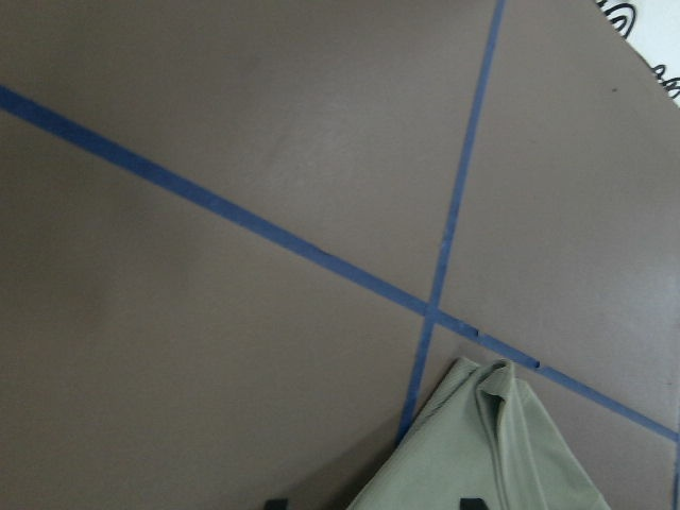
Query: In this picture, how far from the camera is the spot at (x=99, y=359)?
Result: Somewhere near 222 millimetres.
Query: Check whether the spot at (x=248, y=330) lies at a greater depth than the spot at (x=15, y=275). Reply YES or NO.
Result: YES.
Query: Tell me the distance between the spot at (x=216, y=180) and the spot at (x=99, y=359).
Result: Approximately 104 millimetres.
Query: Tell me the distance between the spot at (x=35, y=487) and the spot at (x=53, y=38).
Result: 198 millimetres
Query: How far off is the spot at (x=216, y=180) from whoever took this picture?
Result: Close to 260 millimetres.
